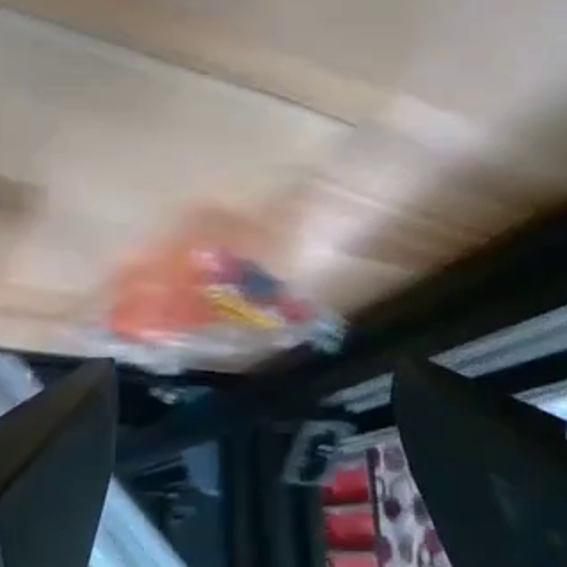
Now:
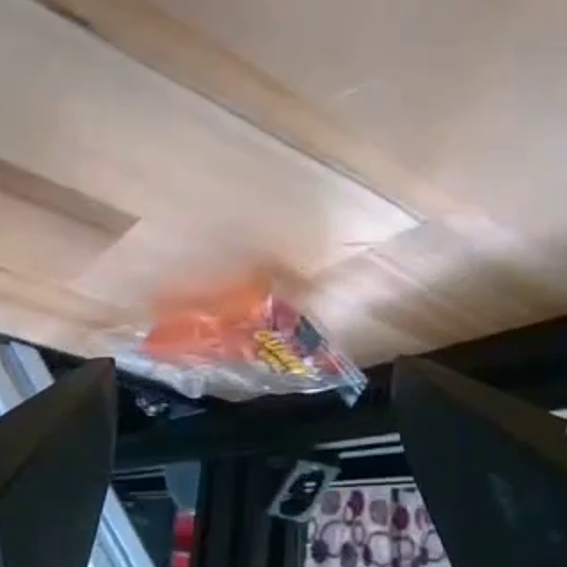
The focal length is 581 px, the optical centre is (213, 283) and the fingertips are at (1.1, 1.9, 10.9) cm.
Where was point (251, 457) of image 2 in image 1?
[260, 428]
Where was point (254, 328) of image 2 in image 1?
[202, 285]
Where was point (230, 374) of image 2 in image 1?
[196, 340]
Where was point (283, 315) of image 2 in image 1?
[230, 263]
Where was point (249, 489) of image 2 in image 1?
[263, 461]
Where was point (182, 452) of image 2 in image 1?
[196, 435]
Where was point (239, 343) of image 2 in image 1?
[192, 305]
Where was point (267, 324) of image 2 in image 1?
[216, 277]
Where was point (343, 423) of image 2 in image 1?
[340, 374]
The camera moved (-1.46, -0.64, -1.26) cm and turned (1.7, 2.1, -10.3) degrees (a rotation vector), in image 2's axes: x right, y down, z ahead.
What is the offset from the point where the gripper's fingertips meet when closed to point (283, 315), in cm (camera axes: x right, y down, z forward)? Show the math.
In image 1: (230, 263)
Lens distortion: small
Corrected for the turn = (230, 263) rotated by (-1.7, -2.1, 10.3) degrees = (211, 282)
Disparity in x = 211 - 283 = -72 px
Pixels from centre = 211 - 213 = -2 px
Depth = (focal length · move right - pixels from centre · move ahead) / disparity = (581 · (-1.46) - (-2) · (-1.26)) / (-72) = (-848.26 - 2.52) / (-72) = -850.78 / (-72) = 11.8 cm
Right of the camera = (x - centre x) · depth / focal length = (283 - 213) · 11.8 / 581 = 1.4 cm
Down from the camera = (y - centre y) · depth / focal length = (315 - 283) · 11.8 / 581 = 0.6 cm
From the fingertips = (right, down, depth) - fingertips = (1.4, 0.6, 11.8) - (1.1, 1.9, 10.9) = (0.3, -1.3, 0.9) cm
Between the fingers? maybe
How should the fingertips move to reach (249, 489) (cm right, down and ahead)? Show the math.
In image 1: (263, 461)
Lens distortion: small
Corrected for the turn = (263, 461) rotated by (-1.7, -2.1, 10.3) degrees = (208, 484)
Disparity in x = 208 - 249 = -41 px
Pixels from centre = 208 - 213 = -5 px
Depth = (focal length · move right - pixels from centre · move ahead) / disparity = (581 · (-1.46) - (-5) · (-1.26)) / (-41) = (-848.26 - 6.3) / (-41) = -854.56 / (-41) = 20.8 cm
Right of the camera = (x - centre x) · depth / focal length = (249 - 213) · 20.8 / 581 = 1.3 cm
Down from the camera = (y - centre y) · depth / focal length = (489 - 283) · 20.8 / 581 = 7.4 cm
From the fingertips = (right, down, depth) - fingertips = (1.3, 7.4, 20.8) - (1.1, 1.9, 10.9) = (0.2, 5.5, 9.9) cm
Between the fingers? no
